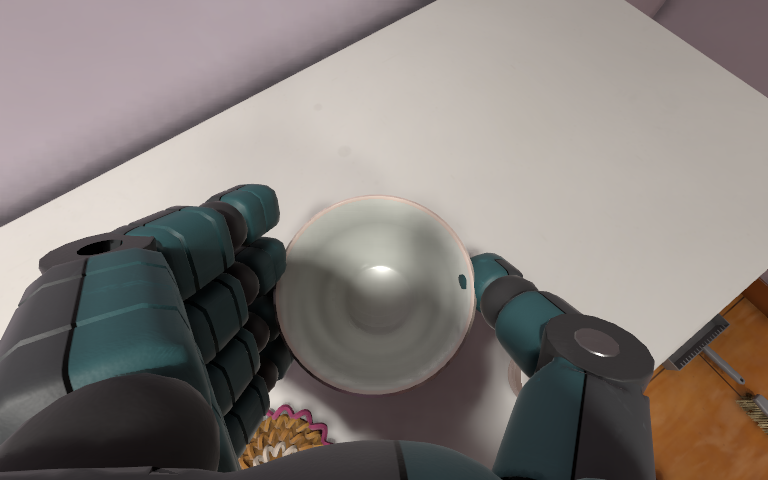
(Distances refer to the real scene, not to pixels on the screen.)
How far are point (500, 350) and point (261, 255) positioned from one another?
0.190 meters

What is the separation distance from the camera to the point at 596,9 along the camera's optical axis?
1.171ft

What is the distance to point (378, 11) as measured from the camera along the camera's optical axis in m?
0.354

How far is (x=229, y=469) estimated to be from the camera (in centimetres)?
6.8

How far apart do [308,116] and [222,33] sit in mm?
99

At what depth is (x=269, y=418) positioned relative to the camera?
0.221 m

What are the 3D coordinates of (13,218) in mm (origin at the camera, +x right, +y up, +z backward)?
(-364, 21, -303)

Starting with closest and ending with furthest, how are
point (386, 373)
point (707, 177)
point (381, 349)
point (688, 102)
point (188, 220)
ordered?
point (188, 220) < point (386, 373) < point (381, 349) < point (707, 177) < point (688, 102)

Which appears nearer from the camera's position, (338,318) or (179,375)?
(179,375)

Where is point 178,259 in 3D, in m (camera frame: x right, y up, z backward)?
(-0.063, -0.006, -0.095)

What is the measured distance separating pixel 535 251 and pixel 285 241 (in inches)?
8.55

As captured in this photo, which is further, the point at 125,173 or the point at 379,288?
the point at 125,173

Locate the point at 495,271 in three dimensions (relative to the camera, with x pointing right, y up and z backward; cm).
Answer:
(5.5, -1.6, -15.2)

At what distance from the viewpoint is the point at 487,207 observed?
278mm

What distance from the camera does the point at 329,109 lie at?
0.322m

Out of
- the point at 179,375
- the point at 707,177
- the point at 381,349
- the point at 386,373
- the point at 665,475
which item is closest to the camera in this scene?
the point at 179,375

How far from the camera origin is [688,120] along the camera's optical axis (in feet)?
0.990

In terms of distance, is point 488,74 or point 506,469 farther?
point 488,74

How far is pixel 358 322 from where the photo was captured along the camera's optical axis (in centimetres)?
20.1

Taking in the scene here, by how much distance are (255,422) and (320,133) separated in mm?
256

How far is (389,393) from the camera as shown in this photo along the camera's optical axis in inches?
5.54

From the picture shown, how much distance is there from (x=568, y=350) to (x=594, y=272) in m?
0.191

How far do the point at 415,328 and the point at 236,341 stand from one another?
0.104 metres
